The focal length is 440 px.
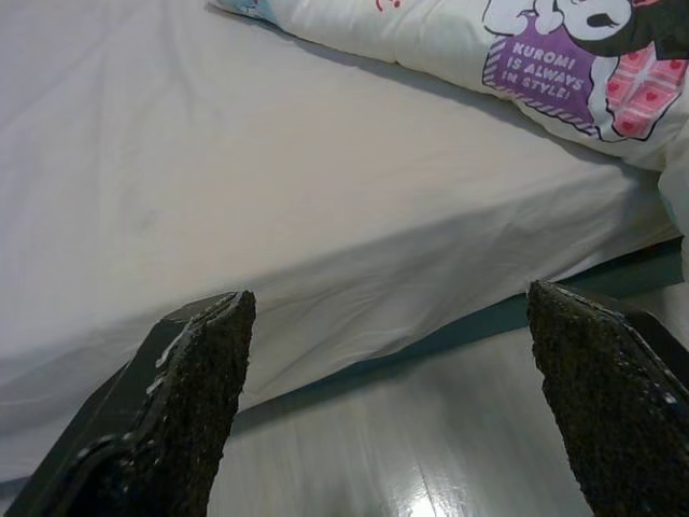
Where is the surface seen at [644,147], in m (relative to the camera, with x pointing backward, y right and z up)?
(-0.429, 0.289, 0.110)

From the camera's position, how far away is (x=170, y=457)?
64 mm

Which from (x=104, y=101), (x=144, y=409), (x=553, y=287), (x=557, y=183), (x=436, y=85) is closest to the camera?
(x=144, y=409)

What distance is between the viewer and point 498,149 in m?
0.493

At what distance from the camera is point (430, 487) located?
70.8cm

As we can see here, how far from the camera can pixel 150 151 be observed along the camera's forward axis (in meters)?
0.573

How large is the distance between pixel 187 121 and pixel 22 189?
0.232m

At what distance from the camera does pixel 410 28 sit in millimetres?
498

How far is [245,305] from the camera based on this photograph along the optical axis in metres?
0.103

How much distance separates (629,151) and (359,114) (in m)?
0.295

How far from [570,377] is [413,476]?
71.6 centimetres

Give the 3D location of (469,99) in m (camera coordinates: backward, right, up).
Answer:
(-0.527, 0.146, 0.192)

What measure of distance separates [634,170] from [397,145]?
0.832 feet

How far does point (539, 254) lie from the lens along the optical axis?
539 mm

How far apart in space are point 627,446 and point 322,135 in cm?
50.6

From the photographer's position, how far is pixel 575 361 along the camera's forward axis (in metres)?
0.084

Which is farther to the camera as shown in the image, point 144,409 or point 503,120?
point 503,120

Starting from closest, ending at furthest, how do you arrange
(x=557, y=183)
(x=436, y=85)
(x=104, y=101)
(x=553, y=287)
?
(x=553, y=287) < (x=557, y=183) < (x=436, y=85) < (x=104, y=101)

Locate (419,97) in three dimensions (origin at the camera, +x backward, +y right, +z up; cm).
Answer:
(-54.1, 8.8, 19.9)

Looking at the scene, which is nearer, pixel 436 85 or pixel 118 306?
pixel 118 306

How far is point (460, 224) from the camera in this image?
0.475m
